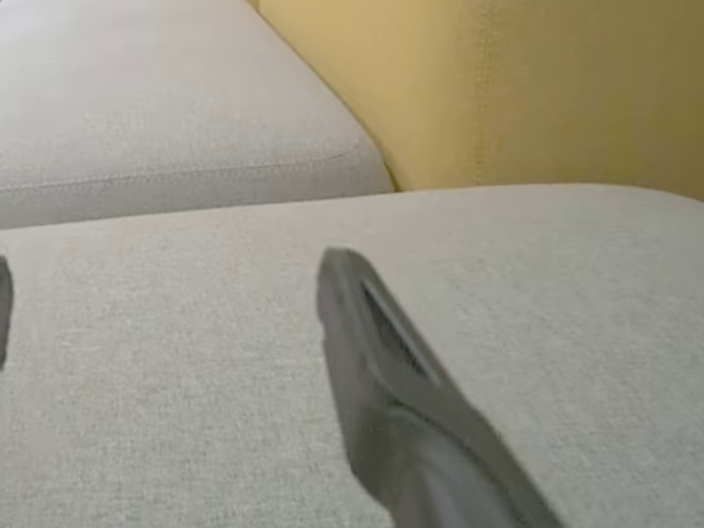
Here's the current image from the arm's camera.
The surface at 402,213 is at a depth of 50.5 centimetres.
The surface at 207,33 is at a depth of 109.4 centimetres.
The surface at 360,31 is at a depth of 89.0 centimetres.
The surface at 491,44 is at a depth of 64.5 centimetres.
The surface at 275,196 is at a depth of 70.3 centimetres.
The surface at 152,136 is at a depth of 70.8 centimetres.
